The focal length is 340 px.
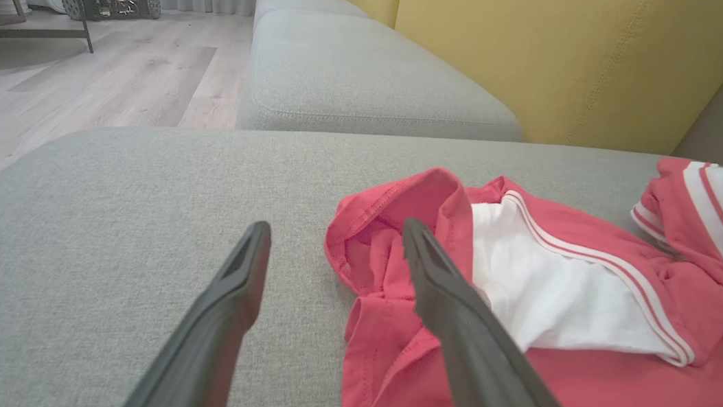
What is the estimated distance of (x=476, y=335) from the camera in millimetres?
69

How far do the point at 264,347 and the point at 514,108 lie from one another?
777 millimetres

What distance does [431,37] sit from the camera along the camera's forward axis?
1161 mm

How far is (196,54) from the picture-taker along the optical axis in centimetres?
192.3

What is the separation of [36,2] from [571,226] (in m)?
3.791

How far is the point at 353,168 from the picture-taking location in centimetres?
34.4

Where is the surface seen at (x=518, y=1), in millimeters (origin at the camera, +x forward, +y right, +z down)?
(775, 357, -462)

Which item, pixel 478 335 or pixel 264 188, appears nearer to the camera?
pixel 478 335

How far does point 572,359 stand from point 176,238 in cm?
25.7

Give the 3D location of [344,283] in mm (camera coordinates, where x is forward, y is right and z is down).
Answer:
(201, -10, 48)

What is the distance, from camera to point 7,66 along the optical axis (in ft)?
4.526

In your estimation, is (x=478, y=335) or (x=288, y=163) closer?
(x=478, y=335)

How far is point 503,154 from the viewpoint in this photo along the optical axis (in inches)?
16.68

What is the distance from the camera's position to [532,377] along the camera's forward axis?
0.202 feet

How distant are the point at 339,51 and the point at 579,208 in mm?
665

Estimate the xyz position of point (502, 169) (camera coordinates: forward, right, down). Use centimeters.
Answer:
(38.4, 15.5, -3.8)

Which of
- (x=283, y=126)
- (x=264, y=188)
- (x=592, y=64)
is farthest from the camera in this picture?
(x=592, y=64)

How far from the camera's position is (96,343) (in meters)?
0.165

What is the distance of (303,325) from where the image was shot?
19.3cm

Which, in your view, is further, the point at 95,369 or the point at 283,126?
the point at 283,126

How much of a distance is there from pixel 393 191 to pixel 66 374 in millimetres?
195

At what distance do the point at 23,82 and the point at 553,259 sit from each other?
197.0 centimetres

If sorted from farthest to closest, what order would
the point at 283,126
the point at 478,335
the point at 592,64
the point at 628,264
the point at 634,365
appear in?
the point at 592,64
the point at 283,126
the point at 628,264
the point at 634,365
the point at 478,335
